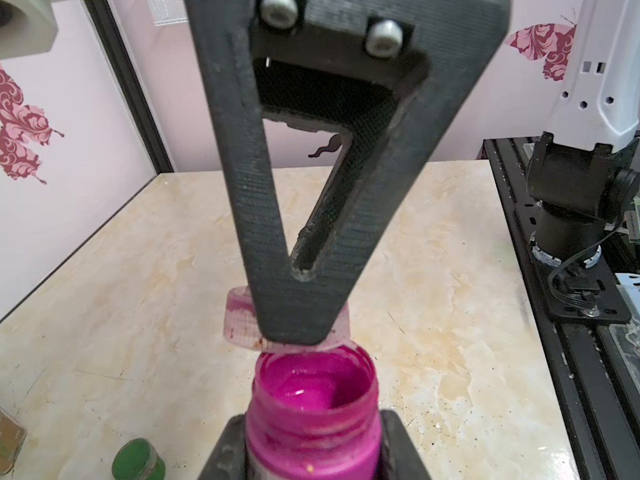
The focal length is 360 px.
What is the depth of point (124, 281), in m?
0.558
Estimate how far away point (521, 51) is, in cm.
64.0
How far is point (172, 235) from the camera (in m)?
0.639
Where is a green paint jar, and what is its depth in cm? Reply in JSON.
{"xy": [137, 468], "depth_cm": 30.0}
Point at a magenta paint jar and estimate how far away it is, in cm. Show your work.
Location: (311, 421)
Endpoints: (248, 451), (380, 446)
Size in the image = √((380 − 248)² + (451 − 446)²) = 132 px
Real size ≈ 2.8 cm
Depth = focal length × real size ÷ size in the image = 360 × 2.8 ÷ 132 = 7.6 cm
